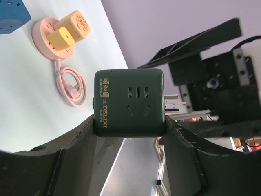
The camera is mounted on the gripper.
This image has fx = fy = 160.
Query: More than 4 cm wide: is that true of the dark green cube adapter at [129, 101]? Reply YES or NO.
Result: YES
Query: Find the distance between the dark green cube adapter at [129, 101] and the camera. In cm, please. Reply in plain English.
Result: The estimated depth of the dark green cube adapter at [129, 101] from the camera is 12.3 cm.
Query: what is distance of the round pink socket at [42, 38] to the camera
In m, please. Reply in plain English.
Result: The round pink socket at [42, 38] appears at a camera distance of 0.354 m.
